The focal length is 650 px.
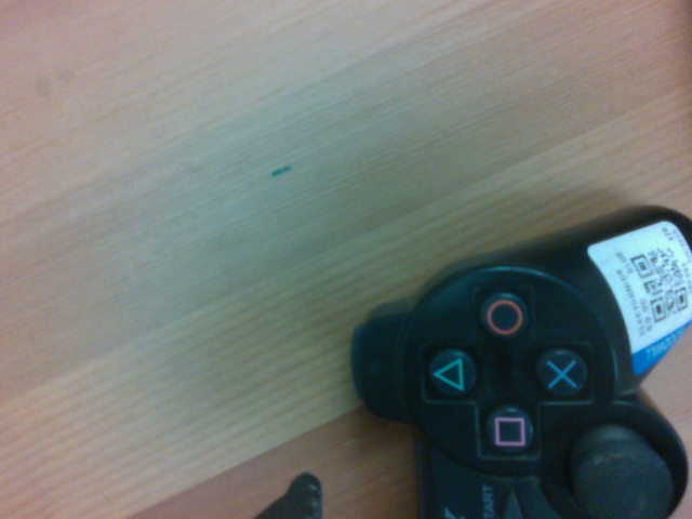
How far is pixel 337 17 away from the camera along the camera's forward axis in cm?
17.0

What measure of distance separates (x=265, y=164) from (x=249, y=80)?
0.022m

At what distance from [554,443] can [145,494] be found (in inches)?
4.10

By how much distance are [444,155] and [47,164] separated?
4.02 inches

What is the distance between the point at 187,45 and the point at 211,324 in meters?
0.072

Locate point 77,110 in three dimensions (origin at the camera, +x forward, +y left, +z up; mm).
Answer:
(168, 68, 36)

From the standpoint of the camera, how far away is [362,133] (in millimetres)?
172

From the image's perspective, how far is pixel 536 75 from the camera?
0.174m

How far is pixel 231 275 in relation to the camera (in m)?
0.171

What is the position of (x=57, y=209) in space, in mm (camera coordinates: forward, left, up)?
(168, 74, 11)

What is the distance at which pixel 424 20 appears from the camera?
0.171 meters

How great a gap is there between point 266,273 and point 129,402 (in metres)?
0.048

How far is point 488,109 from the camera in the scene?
0.173 metres

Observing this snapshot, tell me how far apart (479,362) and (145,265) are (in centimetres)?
8.9

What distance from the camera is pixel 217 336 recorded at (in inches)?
6.74

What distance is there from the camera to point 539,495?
13.2 centimetres

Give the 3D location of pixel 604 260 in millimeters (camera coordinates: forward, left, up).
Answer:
(140, -55, -1)

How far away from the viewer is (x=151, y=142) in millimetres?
169
